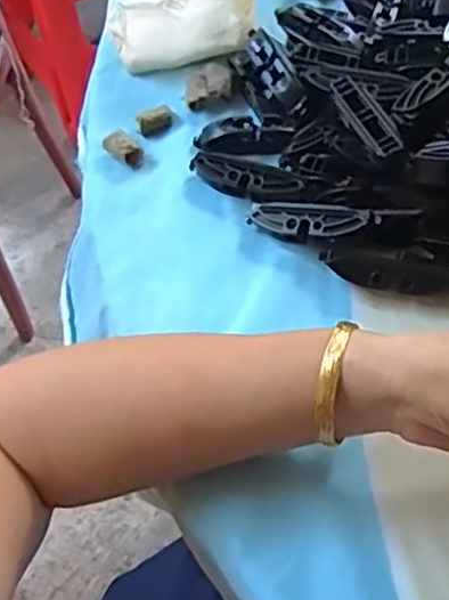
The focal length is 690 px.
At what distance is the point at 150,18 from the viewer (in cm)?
48.1

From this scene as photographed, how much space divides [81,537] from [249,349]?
38.27 inches

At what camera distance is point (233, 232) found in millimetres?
421

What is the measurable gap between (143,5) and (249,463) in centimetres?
32.1

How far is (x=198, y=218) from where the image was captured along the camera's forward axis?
42.6cm

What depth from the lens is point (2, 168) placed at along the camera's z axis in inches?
71.54

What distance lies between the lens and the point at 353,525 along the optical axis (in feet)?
1.04

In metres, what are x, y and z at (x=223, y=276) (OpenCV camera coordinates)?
(0.002, -0.013, 0.402)

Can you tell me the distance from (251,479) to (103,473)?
70mm

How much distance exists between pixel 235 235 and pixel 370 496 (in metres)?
0.18

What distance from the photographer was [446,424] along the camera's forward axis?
26.5cm

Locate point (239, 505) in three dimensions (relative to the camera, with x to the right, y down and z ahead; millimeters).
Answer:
(9, 99, 327)

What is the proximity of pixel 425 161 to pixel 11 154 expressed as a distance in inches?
63.82

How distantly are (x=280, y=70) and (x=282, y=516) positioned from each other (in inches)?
11.16

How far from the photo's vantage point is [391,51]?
43.0 centimetres

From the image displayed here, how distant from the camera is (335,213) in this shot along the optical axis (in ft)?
1.28

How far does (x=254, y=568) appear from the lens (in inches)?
12.50

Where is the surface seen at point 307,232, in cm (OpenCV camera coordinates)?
(5.0, -3.9, 39.6)
